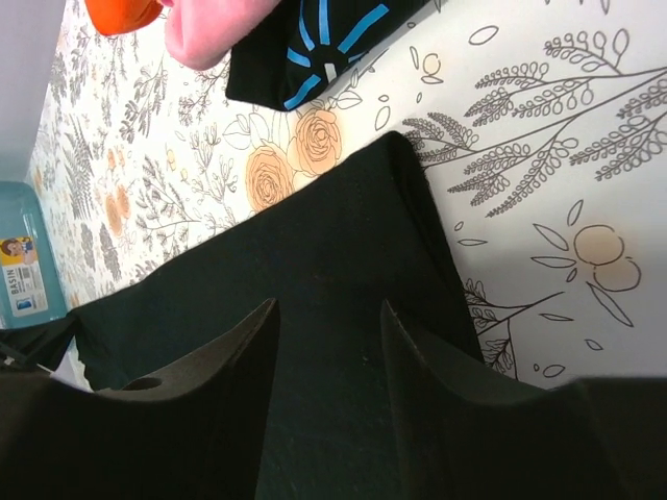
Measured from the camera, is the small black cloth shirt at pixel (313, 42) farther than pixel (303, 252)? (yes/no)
No.
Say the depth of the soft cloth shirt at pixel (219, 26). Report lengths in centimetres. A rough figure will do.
12 cm.
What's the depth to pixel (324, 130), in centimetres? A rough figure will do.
16 cm.
